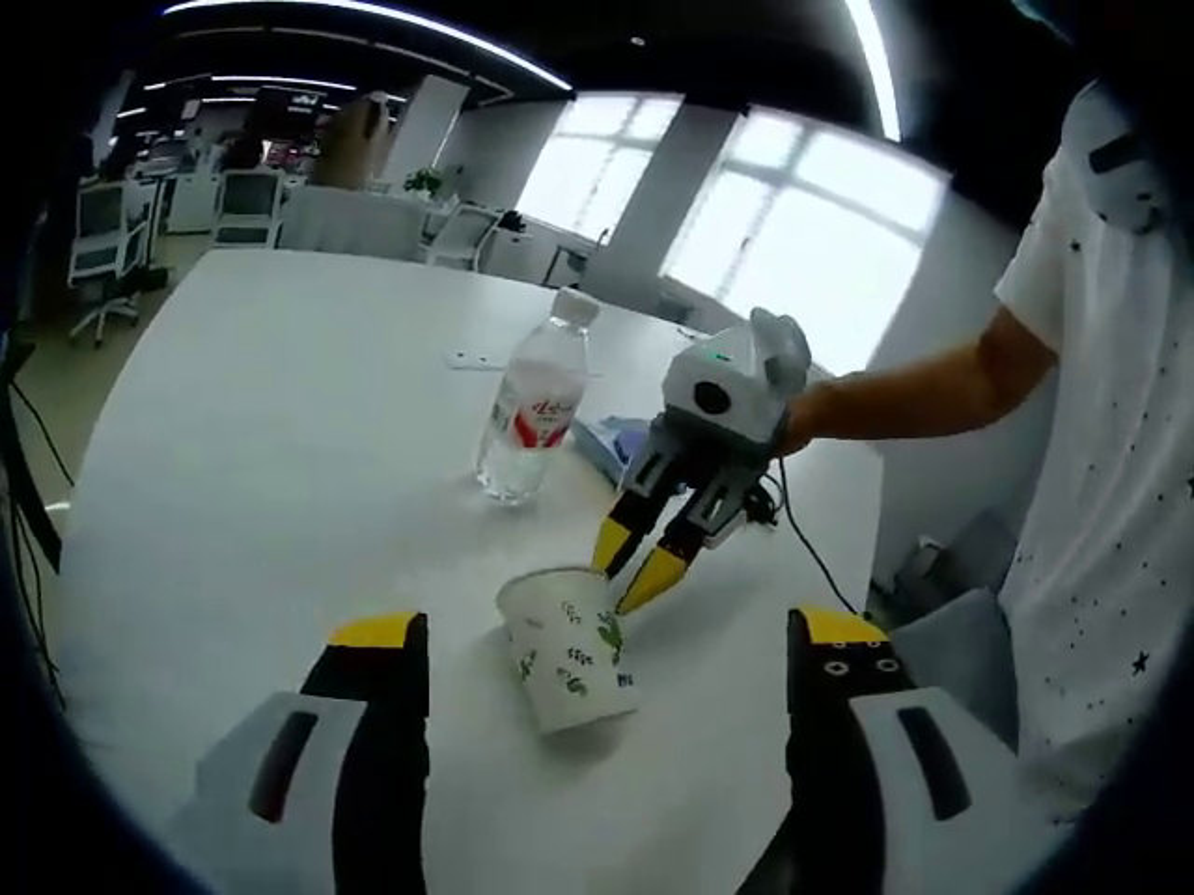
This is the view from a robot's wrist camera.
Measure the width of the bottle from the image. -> About 5.7 cm
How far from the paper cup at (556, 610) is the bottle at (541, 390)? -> About 14.7 cm
